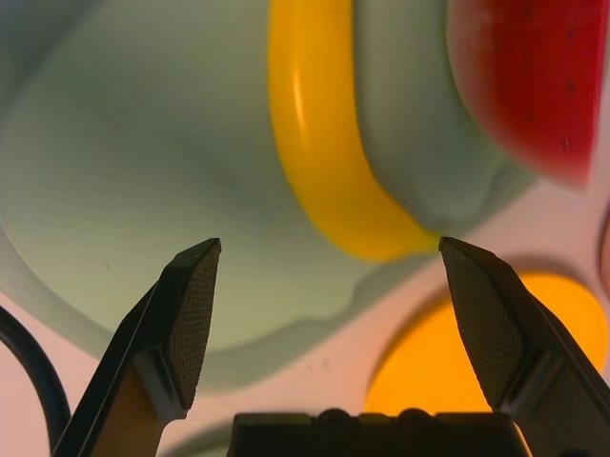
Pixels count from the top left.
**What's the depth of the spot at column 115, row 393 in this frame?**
I'd estimate 6.9 centimeters.

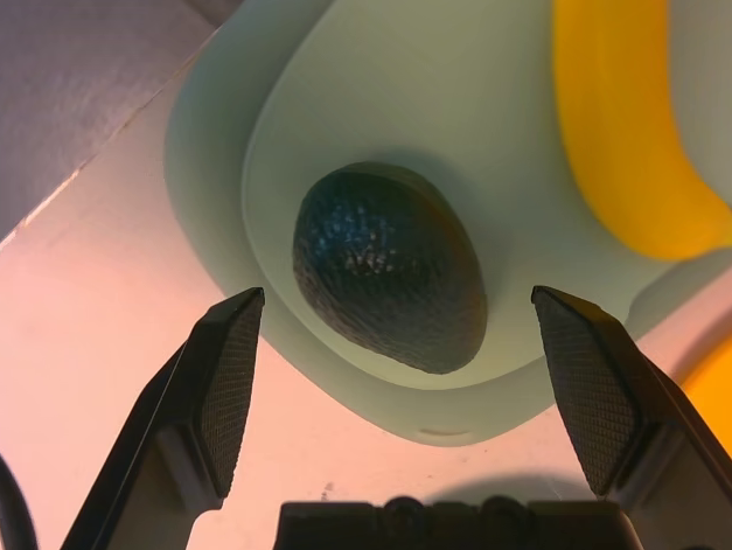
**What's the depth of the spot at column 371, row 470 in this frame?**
I'd estimate 21.8 centimeters.

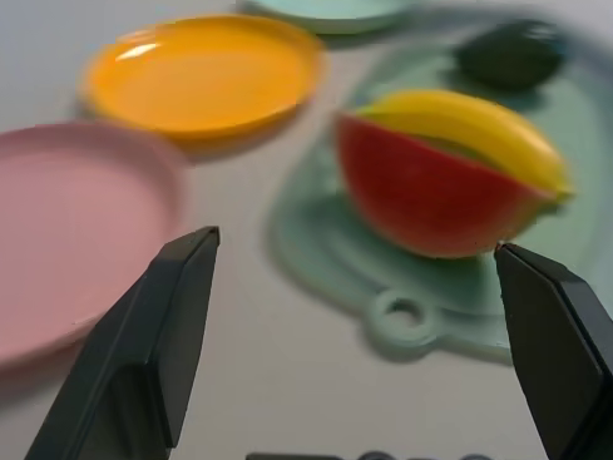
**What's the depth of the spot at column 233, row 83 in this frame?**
I'd estimate 41.1 centimeters.

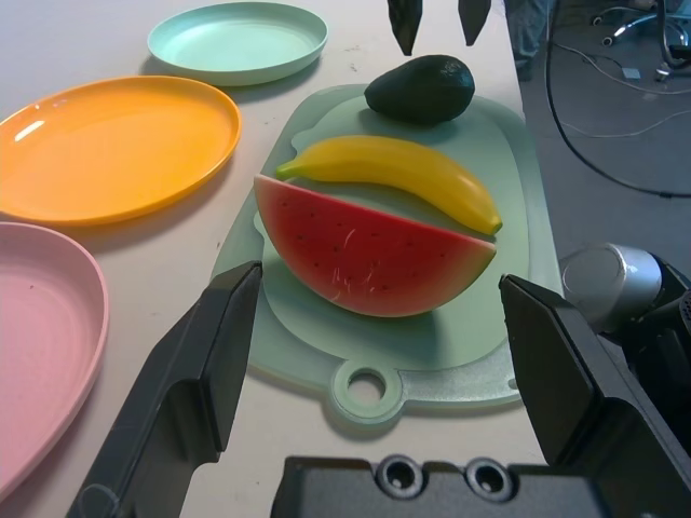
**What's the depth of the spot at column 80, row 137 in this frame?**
I'd estimate 35.3 centimeters.

